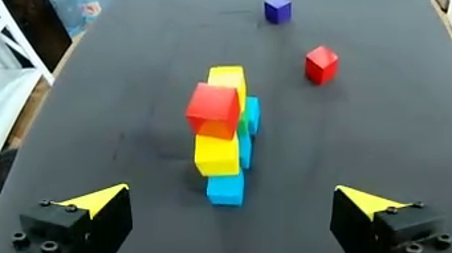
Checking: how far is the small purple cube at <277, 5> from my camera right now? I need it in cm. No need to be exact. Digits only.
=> 41
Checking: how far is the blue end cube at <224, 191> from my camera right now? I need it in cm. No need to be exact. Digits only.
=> 24
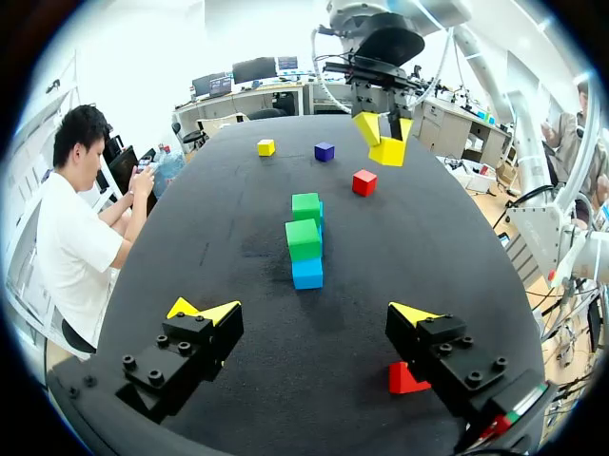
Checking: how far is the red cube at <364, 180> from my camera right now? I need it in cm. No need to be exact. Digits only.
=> 31
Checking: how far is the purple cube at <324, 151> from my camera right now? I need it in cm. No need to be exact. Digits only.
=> 39
